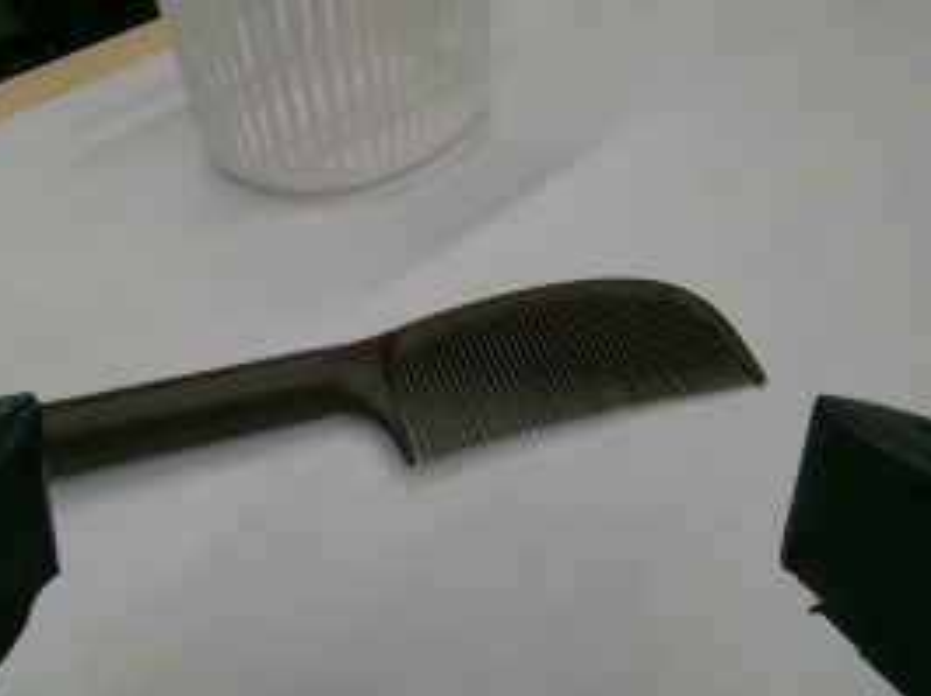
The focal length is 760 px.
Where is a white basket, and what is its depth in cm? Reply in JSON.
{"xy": [334, 85], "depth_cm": 25.9}
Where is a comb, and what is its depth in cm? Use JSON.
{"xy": [551, 354], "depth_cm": 22.0}
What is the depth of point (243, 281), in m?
0.264
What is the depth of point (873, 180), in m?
0.272
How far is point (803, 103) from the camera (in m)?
0.311
